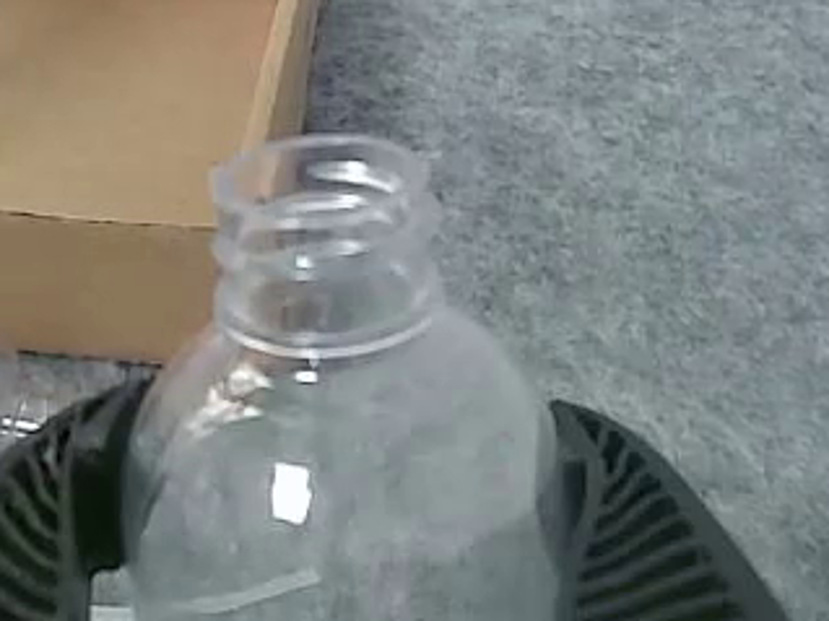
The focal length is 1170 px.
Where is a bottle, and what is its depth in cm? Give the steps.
Pixel: (341, 461)
Edges: (128, 471), (552, 471)
Size in pixels = 552 − 128 = 424 px
Actual size ≈ 4.3 cm
Depth = focal length × actual size ÷ size in pixels = 1170 × 4.3 ÷ 424 = 11.9 cm
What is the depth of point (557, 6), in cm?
35.5
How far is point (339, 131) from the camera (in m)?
0.318
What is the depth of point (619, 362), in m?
0.275
